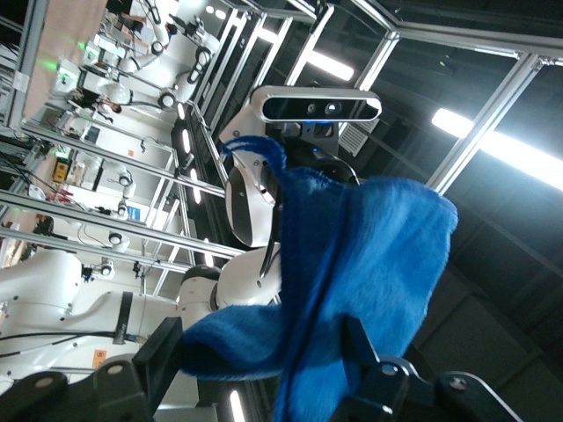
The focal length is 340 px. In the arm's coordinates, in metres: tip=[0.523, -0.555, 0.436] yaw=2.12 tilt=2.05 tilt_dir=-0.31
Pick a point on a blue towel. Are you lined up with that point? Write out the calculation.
Blue towel: pixel (366, 246)
Where the gripper would land if lowered straight down: (206, 337)
Error right in the image: about 0.062 m
Error up in the image: about -0.031 m (measured parallel to the ground, though from here the point appears above the landing spot)
Image right, in the arm's axes = (cos(yaw), sin(yaw)) = (cos(2.12), sin(2.12)) = (-0.522, 0.853)
Image up, in the arm's axes = (-sin(yaw), cos(yaw)) = (-0.853, -0.522)
Move = error right * image right + error up * image up = 0.062 * (-0.522, 0.853) + (-0.031) * (-0.853, -0.522) = (-0.006, 0.069) m
Target = tip + move = (0.523, -0.555) + (-0.006, 0.069) = (0.517, -0.486) m
Distance to move = sqrt((-0.006)^2 + 0.069^2) = 0.069 m
Lined up (within 0.02 m)? 0.069 >= 0.02, so no
